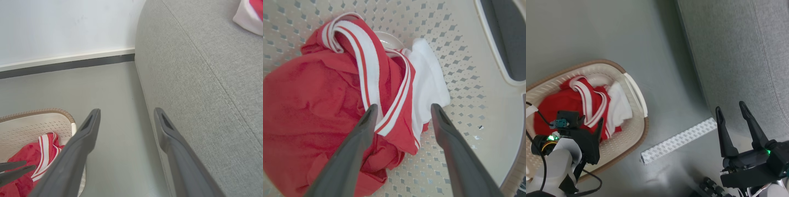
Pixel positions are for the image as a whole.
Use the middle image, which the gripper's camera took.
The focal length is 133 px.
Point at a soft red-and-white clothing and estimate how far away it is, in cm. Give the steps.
Location: (309, 104)
Endpoints: (270, 180), (423, 39)
Size in the image = √((423 − 270)² + (180 − 39)²) = 208 px
Physical size ≈ 25.3 cm
Distance = focal length × physical size / size in the image = 133 × 25.3 / 208 = 16.2 cm
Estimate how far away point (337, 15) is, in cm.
14.5
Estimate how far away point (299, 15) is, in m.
0.121
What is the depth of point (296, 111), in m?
0.151
